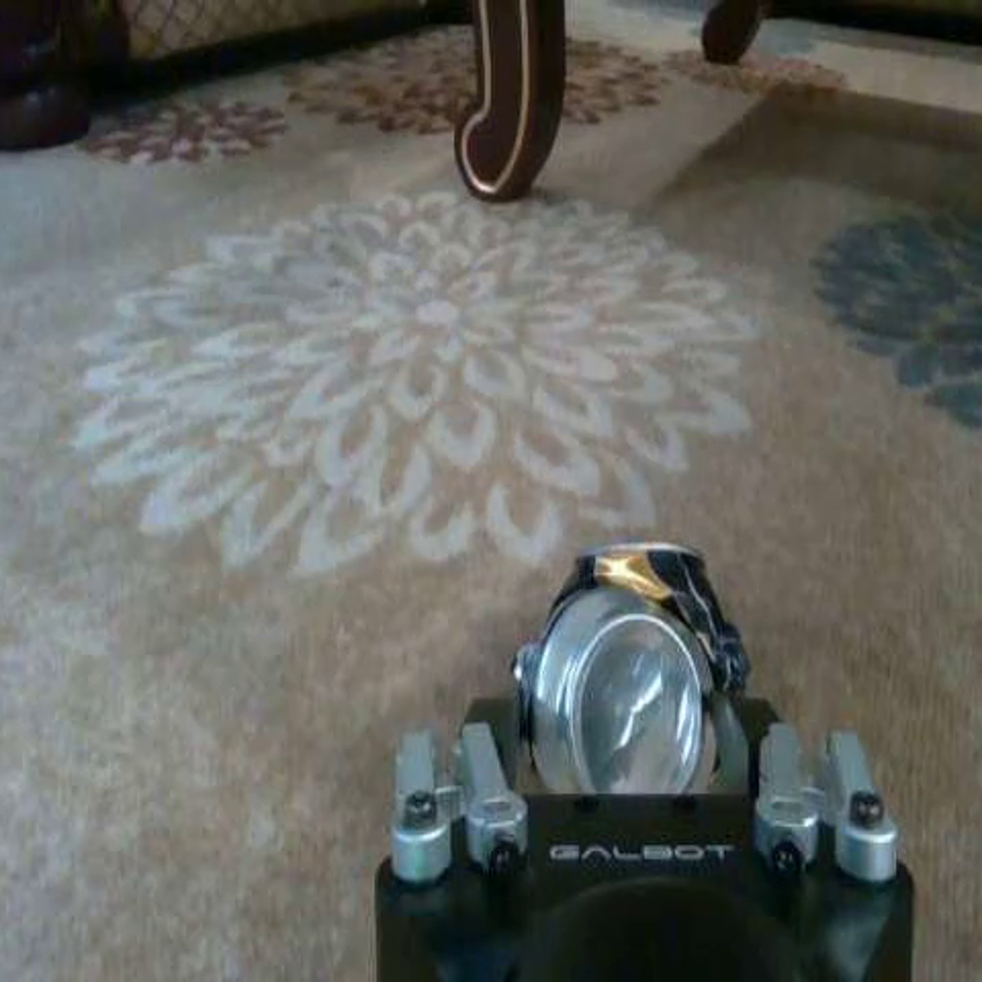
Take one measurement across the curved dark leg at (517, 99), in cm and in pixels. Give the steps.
True size ≈ 7.5 cm
Edge pixels: (479, 94), (560, 105)
Size in the image = √((560 - 479)² + (105 - 94)²) = 82 px
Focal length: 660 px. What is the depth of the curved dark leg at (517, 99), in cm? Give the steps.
Distance = focal length × true size / size in the image = 660 × 7.5 / 82 = 60.4 cm
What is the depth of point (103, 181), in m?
0.650
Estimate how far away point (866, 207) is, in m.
0.664
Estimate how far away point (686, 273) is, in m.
0.539
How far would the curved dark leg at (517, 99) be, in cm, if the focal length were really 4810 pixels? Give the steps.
Distance = focal length × true size / size in the image = 4810 × 7.5 / 82 = 439.9 cm
